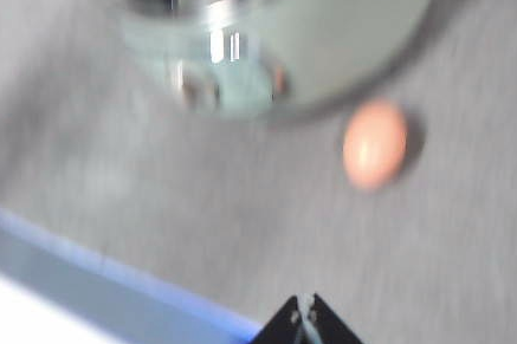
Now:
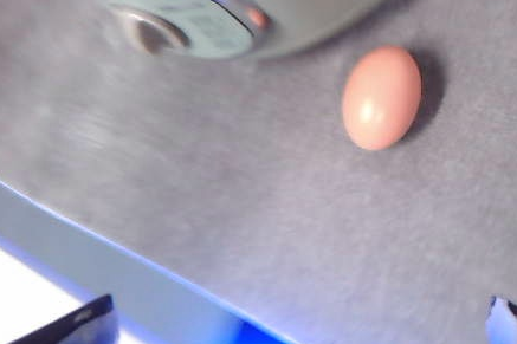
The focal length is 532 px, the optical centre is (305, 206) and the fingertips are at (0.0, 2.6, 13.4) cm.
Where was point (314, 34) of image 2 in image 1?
[320, 95]
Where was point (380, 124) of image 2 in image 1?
[374, 166]
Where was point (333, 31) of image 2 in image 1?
[336, 93]
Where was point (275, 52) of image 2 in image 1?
[288, 108]
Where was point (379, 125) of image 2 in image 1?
[373, 167]
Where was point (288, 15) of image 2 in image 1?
[302, 76]
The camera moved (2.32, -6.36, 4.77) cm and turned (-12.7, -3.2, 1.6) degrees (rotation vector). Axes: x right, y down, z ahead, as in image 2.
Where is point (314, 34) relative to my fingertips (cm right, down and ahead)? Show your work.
In image 1: (320, 95)
Lens distortion: small
With the camera's turn undone = (320, 95) rotated by (12.7, 3.2, -1.6) degrees = (347, -38)
Parallax in y = -38 - 34 = -72 px
Pixels from centre = -38 - 206 = -244 px
Depth = (focal length · move down - pixels from centre · move ahead) / parallax = (532 · (-6.36) - (-244) · 4.77) / (-72) = (-3383.52 - (-1163.88)) / (-72) = -2219.64 / (-72) = 30.8 cm
Right of the camera = (x - centre x) · depth / focal length = (314 - 305) · 30.8 / 532 = 0.5 cm
Down from the camera = (y - centre y) · depth / focal length = (34 - 206) · 30.8 / 532 = -10.0 cm
From the fingertips = (right, down, depth) - fingertips = (0.5, -10.0, 30.8) - (0.0, 2.6, 13.4) = (0.5, -12.6, 17.4) cm
Would the fingertips close on that exact spot? no
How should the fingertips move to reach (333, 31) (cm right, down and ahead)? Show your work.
In image 1: (336, 93)
Lens distortion: small
With the camera's turn undone = (336, 93) rotated by (12.7, 3.2, -1.6) degrees = (364, -41)
Parallax in y = -41 - 31 = -72 px
Pixels from centre = -41 - 206 = -247 px
Depth = (focal length · move down - pixels from centre · move ahead) / parallax = (532 · (-6.36) - (-247) · 4.77) / (-72) = (-3383.52 - (-1178.19)) / (-72) = -2205.33 / (-72) = 30.6 cm
Right of the camera = (x - centre x) · depth / focal length = (333 - 305) · 30.6 / 532 = 1.6 cm
Down from the camera = (y - centre y) · depth / focal length = (31 - 206) · 30.6 / 532 = -10.1 cm
From the fingertips = (right, down, depth) - fingertips = (1.6, -10.1, 30.6) - (0.0, 2.6, 13.4) = (1.6, -12.7, 17.2) cm
Would the fingertips close on that exact spot? no
